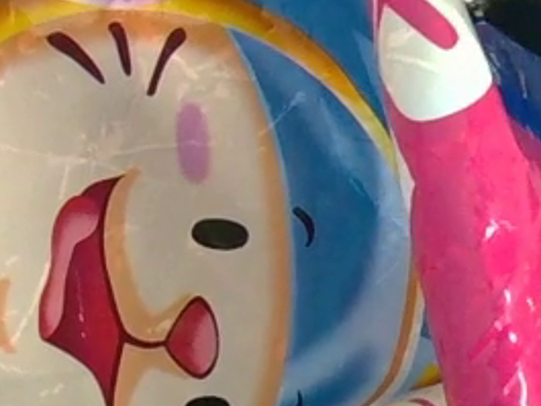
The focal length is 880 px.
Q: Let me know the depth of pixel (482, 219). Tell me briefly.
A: About 92 mm from the camera.
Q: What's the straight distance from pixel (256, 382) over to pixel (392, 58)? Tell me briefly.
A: Close to 76 mm.
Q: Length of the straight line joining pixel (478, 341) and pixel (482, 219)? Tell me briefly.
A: Estimated: 13 mm.
